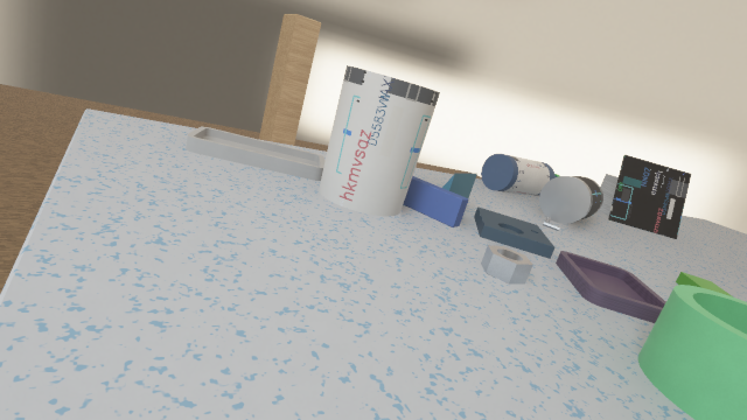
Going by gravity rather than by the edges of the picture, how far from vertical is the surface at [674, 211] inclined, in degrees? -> 20
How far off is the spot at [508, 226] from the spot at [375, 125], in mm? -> 188
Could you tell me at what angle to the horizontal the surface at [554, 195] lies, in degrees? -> 90
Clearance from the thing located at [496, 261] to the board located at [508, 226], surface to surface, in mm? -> 69
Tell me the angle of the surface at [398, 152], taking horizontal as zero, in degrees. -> 88
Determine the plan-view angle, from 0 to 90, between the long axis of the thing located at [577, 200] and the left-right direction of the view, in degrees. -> 51
